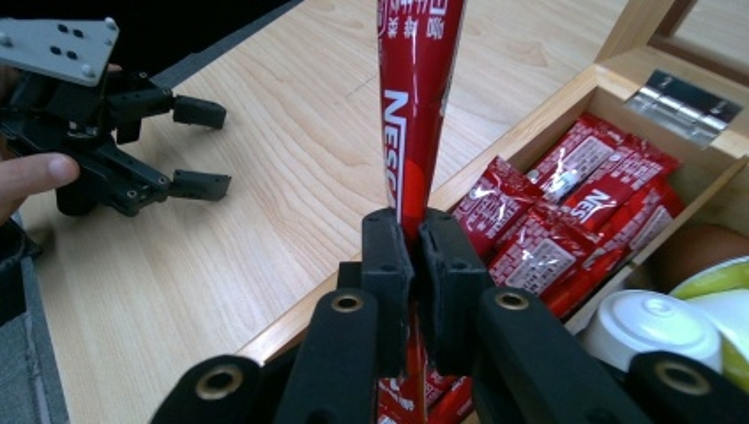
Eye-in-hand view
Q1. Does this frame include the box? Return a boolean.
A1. true

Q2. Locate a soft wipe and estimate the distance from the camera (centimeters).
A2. not in view

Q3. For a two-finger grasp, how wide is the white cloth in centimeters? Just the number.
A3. not visible

